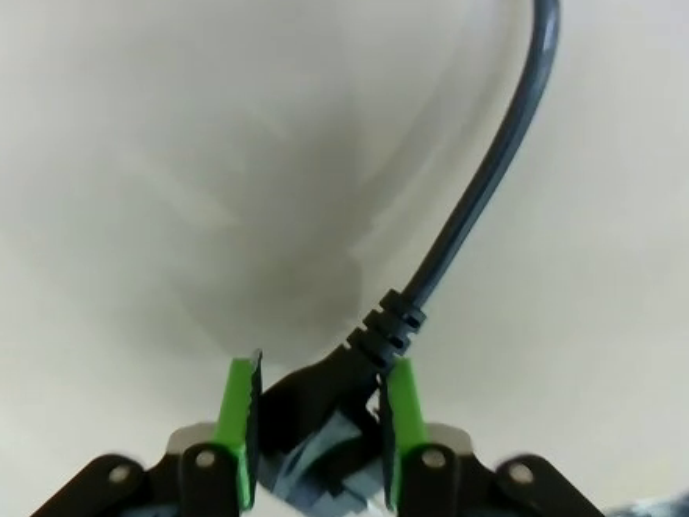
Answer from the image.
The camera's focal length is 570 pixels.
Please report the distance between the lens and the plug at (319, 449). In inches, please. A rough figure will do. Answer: The camera sees the plug at (319, 449) at a depth of 5in.
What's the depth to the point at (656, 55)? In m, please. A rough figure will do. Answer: The z-distance from the camera to the point at (656, 55) is 0.13m.
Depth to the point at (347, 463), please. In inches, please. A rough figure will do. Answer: From where the picture was taken, the point at (347, 463) is about 5in away.
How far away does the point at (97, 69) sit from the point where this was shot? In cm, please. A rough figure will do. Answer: The estimated depth of the point at (97, 69) from the camera is 14cm.
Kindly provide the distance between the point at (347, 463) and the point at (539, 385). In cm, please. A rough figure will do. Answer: In the real scene, the point at (347, 463) and the point at (539, 385) are separated by 9cm, point to point.
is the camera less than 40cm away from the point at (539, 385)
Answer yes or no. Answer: Yes.
